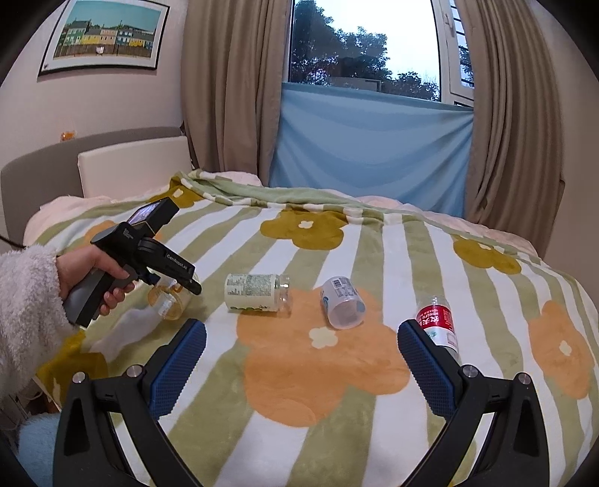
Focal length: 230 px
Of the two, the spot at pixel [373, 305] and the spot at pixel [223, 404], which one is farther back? the spot at pixel [373, 305]
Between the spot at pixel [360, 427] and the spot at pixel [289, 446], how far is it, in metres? 0.081 meters
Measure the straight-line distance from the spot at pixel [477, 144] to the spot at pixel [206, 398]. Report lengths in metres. 1.283 meters
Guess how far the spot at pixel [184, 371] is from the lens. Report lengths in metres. 0.081 meters
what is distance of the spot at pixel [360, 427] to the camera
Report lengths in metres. 0.200 meters
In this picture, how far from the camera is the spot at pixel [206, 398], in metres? 0.224 meters
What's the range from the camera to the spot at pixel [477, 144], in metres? 0.740 meters
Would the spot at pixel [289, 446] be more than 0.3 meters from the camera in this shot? no
